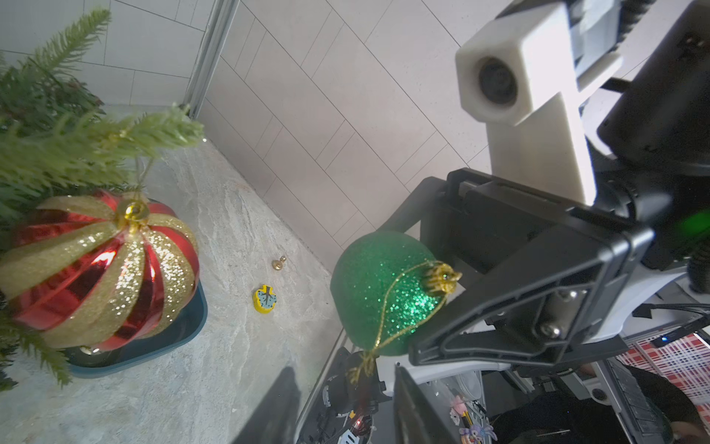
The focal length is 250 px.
For my lab report, what is the width of the green glitter ornament located at (388,270)?
A) 0.032 m
B) 0.047 m
C) 0.023 m
Answer: B
What's the as-the-crow-flies distance from the red-and-gold ornament located at (100,269) to the green glitter ornament located at (388,270)?
A) 0.118 m
B) 0.071 m
C) 0.025 m
D) 0.042 m
Answer: A
